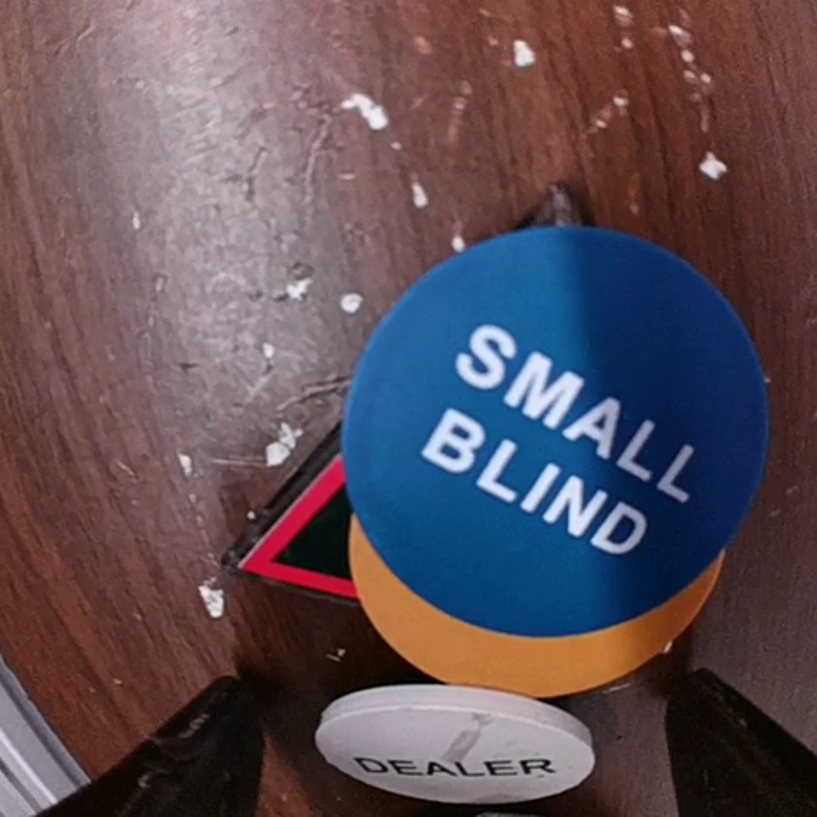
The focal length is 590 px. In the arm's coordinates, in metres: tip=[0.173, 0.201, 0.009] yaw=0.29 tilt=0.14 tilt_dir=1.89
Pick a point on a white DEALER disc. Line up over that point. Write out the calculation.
White DEALER disc: pixel (441, 743)
Going straight down, the gripper lands at: (464, 712)
Offset right in the picture ≈ -0.004 m
Offset up in the picture ≈ 0.002 m
Picture right, in the arm's axes = (cos(yaw), sin(yaw)) = (cos(0.29), sin(0.29)) = (0.958, 0.286)
Picture up, in the arm's axes = (-sin(yaw), cos(yaw)) = (-0.286, 0.958)
Move = offset right * picture right + offset up * picture up = -0.004 * (0.958, 0.286) + 0.002 * (-0.286, 0.958) = (-0.004, 0.001) m
Goal = tip + move = (0.173, 0.201) + (-0.004, 0.001) = (0.169, 0.202) m
Length of the move = sqrt((-0.004)^2 + 0.001^2) = 0.004 m
Lined up before moving (within 0.02 m)? 0.004 < 0.02, so yes
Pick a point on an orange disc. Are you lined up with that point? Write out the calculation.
Orange disc: pixel (449, 648)
Going straight down, the gripper lands at: (464, 712)
Offset right in the picture ≈ -0.002 m
Offset up in the picture ≈ 0.026 m
Picture right, in the arm's axes = (cos(yaw), sin(yaw)) = (cos(0.29), sin(0.29)) = (0.958, 0.286)
Picture up, in the arm's axes = (-sin(yaw), cos(yaw)) = (-0.286, 0.958)
Move = offset right * picture right + offset up * picture up = -0.002 * (0.958, 0.286) + 0.026 * (-0.286, 0.958) = (-0.009, 0.024) m
Goal = tip + move = (0.173, 0.201) + (-0.009, 0.024) = (0.164, 0.225) m
Length of the move = sqrt((-0.009)^2 + 0.024^2) = 0.026 m
Lined up (within 0.02 m)? 0.026 >= 0.02, so no
